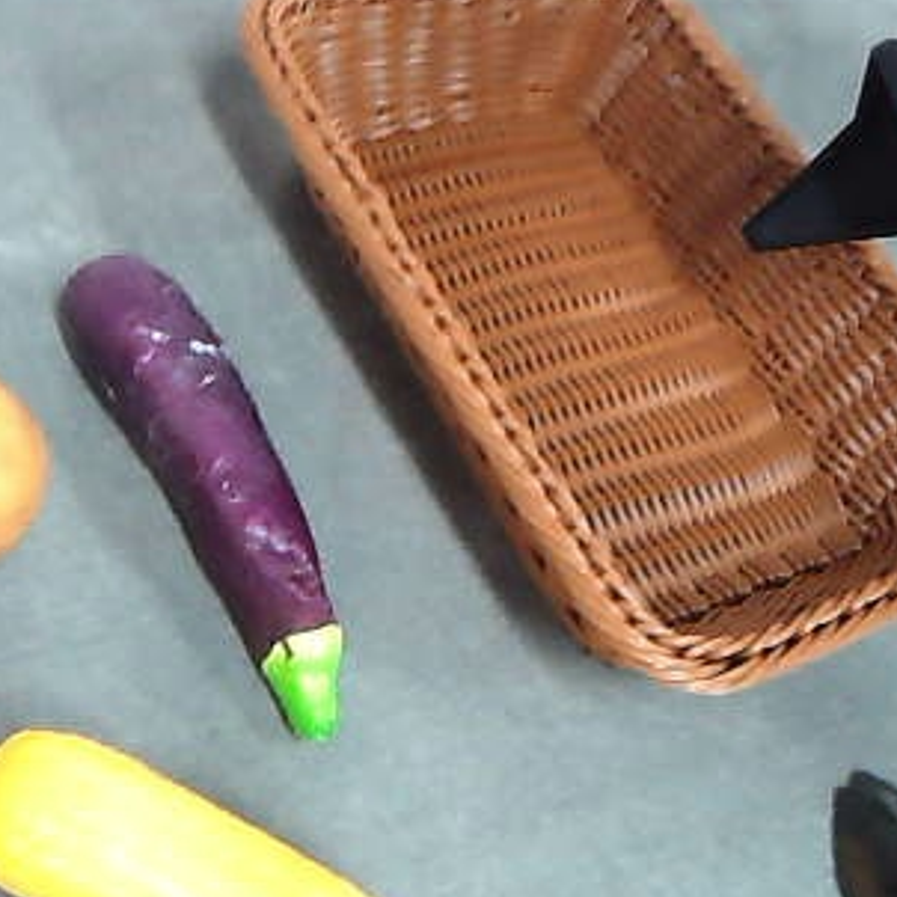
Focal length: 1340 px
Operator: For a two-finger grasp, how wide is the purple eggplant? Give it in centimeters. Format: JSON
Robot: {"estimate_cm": 3.5}
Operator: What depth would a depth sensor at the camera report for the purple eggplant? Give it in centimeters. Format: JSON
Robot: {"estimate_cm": 41.2}
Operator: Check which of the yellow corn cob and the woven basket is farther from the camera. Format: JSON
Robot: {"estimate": "woven basket"}
